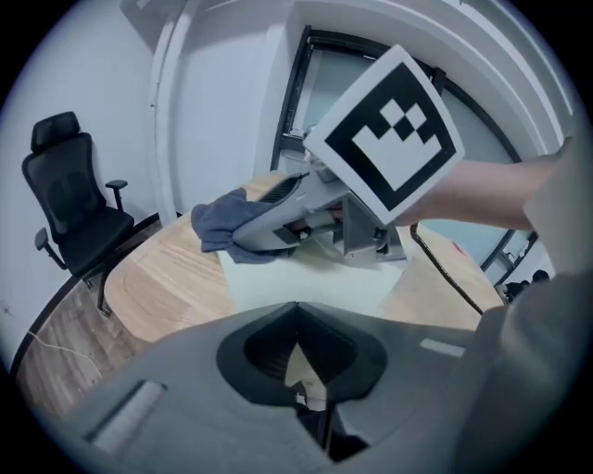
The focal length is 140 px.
Q: I'm wondering how far the point at (x=187, y=302) is from the point at (x=173, y=182). Give it in meters. Format: JSON
A: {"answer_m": 1.460}
Q: I'm wondering how far the board near (x=306, y=281) is from the point at (x=292, y=212). Give it in meters. Format: JSON
A: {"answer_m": 0.073}
Q: I'm wondering how far the point at (x=224, y=217) is from the point at (x=278, y=268). Give it in meters. Format: JSON
A: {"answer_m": 0.080}
Q: I'm wondering how far the point at (x=220, y=166) is from the point at (x=391, y=155). Give it in meters. Format: JSON
A: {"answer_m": 1.048}
Q: Compute the depth of the point at (x=187, y=302) in camera coordinates. Give it in meters. Format: JSON
A: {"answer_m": 0.138}
Q: I'd like the distance from the camera to the point at (x=292, y=212). Give it in meters. Format: JSON
A: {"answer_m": 0.110}
Q: What's the z-distance of the board near (x=306, y=281) from the camera (meters)? Format: JSON
A: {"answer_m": 0.138}
Q: Along the viewing direction, how far away is the point at (x=224, y=217) (meters)? Format: JSON
A: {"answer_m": 0.142}
